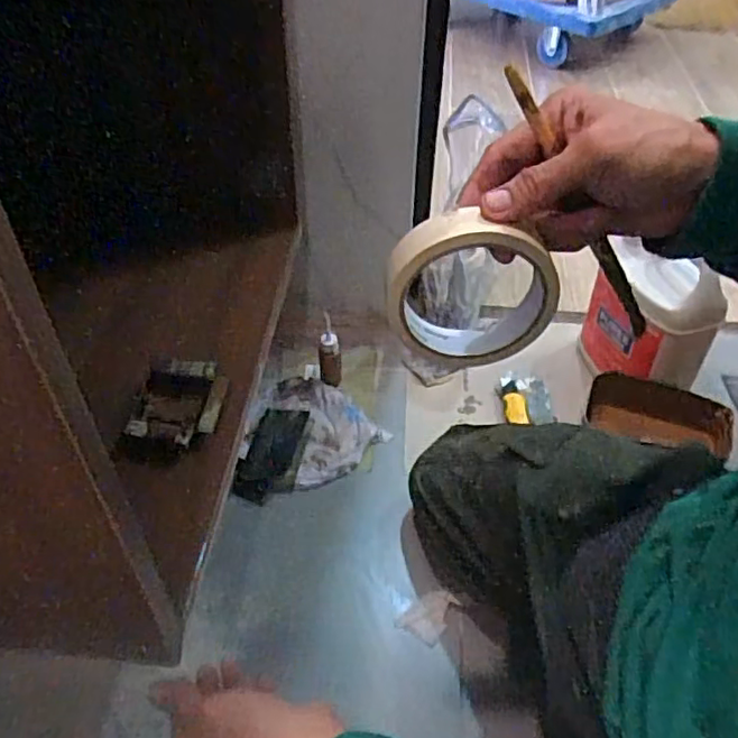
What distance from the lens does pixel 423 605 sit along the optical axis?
2.534 feet

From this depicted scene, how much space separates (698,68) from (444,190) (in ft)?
4.541

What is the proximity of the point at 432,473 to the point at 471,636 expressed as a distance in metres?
0.178

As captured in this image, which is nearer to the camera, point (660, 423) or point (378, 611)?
point (378, 611)

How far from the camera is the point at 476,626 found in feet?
2.429

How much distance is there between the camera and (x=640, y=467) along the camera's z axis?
58.0 cm

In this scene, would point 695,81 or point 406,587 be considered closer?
point 406,587

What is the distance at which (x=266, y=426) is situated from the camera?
0.915m

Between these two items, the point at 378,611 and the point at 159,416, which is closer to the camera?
the point at 159,416

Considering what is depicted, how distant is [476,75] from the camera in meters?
1.956

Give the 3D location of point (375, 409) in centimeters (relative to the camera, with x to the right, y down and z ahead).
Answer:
(0.9, 6.1, 102.8)

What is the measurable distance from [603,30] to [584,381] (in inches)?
47.45

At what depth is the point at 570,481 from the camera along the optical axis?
1.974 feet

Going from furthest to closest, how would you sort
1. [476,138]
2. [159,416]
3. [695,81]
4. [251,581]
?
[695,81]
[476,138]
[251,581]
[159,416]

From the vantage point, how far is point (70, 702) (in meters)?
0.713

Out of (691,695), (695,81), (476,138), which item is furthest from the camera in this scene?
(695,81)

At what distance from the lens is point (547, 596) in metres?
0.548

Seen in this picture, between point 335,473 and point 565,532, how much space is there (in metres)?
0.398

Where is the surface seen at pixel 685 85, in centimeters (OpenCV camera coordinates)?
(92.8, -83.0, 201.2)

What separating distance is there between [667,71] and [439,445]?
5.772ft

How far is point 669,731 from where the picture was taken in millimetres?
366

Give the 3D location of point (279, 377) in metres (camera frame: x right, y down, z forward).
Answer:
(-0.133, 0.013, 1.024)

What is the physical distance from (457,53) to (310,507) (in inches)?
62.79
